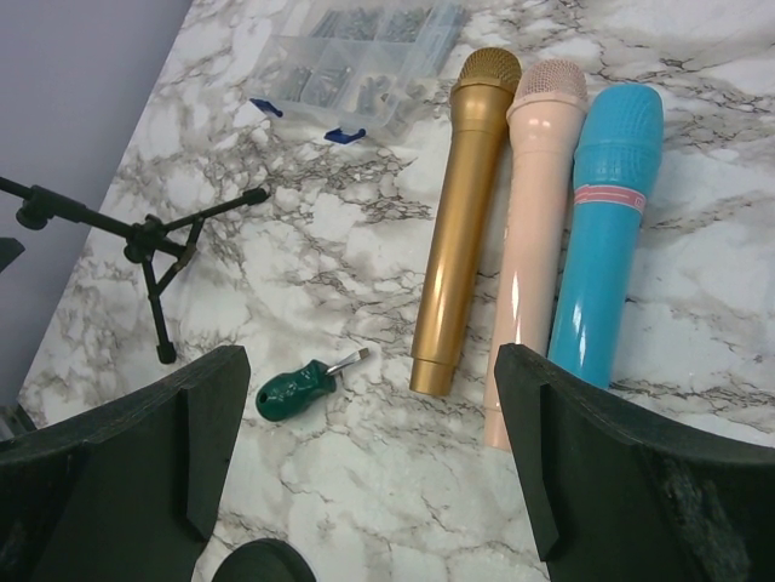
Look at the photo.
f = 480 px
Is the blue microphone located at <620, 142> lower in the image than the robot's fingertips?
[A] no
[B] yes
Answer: [A]
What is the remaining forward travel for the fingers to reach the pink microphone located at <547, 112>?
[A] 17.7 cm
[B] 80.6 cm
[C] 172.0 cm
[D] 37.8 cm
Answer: [A]
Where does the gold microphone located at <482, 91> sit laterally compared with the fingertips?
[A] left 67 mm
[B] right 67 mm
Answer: [B]
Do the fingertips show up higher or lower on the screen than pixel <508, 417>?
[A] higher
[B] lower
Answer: [A]
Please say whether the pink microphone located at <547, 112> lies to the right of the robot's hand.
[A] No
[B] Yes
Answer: [B]
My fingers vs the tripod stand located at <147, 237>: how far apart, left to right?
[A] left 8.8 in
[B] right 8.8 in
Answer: [A]
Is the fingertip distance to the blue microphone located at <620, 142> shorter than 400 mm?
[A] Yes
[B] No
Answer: [A]
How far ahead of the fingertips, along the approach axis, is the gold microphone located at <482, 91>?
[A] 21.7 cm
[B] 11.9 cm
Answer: [A]
